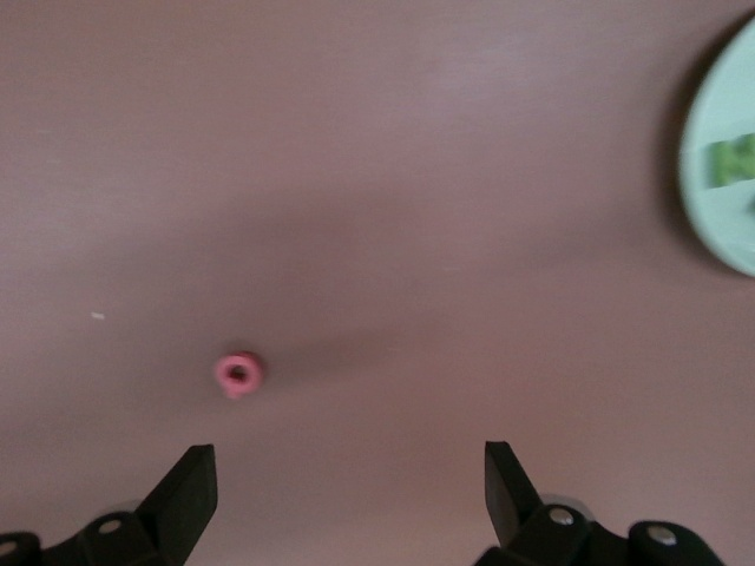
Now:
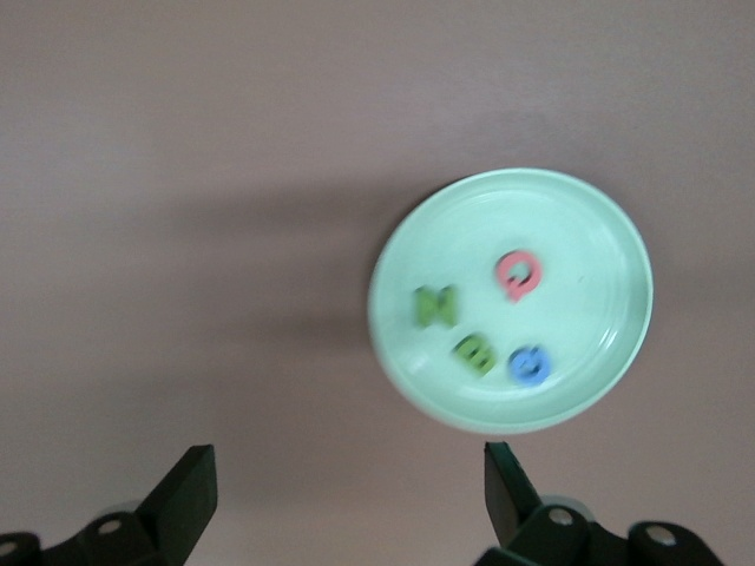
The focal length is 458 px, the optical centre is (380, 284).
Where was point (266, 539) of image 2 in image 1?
[544, 469]
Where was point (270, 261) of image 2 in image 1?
[544, 150]
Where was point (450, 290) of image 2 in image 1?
[746, 140]
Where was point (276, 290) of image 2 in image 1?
[551, 183]
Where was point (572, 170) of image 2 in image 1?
out of view
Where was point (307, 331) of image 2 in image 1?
[586, 223]
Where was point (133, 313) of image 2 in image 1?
[391, 242]
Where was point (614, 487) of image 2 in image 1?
out of view
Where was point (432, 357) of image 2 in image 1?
[726, 222]
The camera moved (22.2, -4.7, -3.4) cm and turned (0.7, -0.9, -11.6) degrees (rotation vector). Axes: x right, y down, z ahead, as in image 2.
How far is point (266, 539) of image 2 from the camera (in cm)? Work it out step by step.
Same point in image 1: (544, 469)
Lens distortion: small
Without the rotation = (544, 469) rotated by (-0.7, 0.9, 11.6) degrees = (511, 507)
Disparity in x = 511 - 266 = 245 px
Pixels from centre = 511 - 380 = 131 px
Depth = (focal length × move right - pixels from centre × move ahead) / disparity = (458 × 22.2 - 131 × (-3.4)) / 245 = (10167.6 - (-445.4)) / 245 = 10613 / 245 = 43.3 cm
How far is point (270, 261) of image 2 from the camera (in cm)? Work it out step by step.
Same point in image 1: (544, 150)
Lens distortion: small
Without the rotation = (544, 150) rotated by (-0.7, 0.9, 11.6) degrees = (575, 192)
Disparity in x = 575 - 270 = 305 px
Pixels from centre = 575 - 380 = 195 px
Depth = (focal length × move right - pixels from centre × move ahead) / disparity = (458 × 22.2 - 195 × (-3.4)) / 305 = (10167.6 - (-663)) / 305 = 10830.6 / 305 = 35.5 cm
